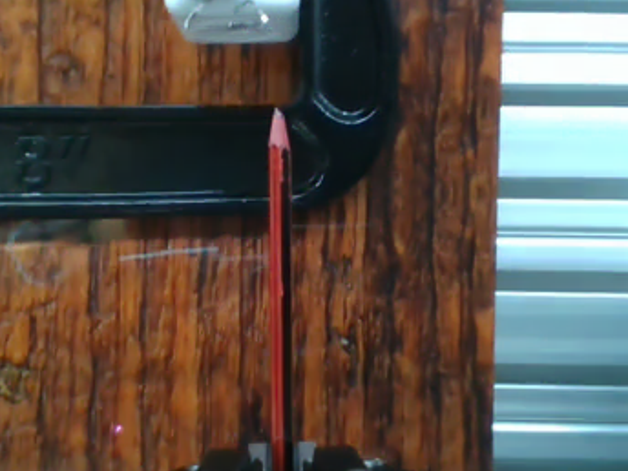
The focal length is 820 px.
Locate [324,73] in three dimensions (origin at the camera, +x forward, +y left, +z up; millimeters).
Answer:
(339, -4, 67)

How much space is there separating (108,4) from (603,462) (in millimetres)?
288

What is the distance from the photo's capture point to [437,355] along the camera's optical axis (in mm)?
355

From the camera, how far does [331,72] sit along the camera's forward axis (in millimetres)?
340

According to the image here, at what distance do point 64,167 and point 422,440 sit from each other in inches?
7.48

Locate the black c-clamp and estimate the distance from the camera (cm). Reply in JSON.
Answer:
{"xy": [39, 159], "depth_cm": 33.9}

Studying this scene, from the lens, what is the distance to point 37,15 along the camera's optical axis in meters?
0.349

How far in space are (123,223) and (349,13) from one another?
13.0cm

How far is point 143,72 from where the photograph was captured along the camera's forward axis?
351 mm

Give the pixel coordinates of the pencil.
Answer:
[278, 294]

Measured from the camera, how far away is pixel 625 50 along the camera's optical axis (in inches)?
14.04

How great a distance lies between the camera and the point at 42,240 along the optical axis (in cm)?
35.0

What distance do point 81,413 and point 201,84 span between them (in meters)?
0.150

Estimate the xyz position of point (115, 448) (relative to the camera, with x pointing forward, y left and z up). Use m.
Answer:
(0.352, 0.085, -0.091)

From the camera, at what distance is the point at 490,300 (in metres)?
0.355

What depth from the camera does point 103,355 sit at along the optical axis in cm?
35.1
